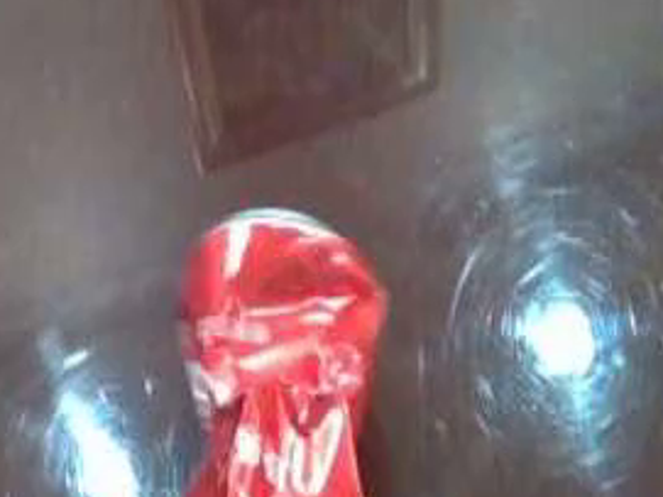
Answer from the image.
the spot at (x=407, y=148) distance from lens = 289 mm
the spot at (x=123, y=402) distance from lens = 244 mm
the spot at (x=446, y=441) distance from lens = 232 mm
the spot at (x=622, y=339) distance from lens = 247 mm
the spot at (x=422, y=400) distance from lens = 238 mm
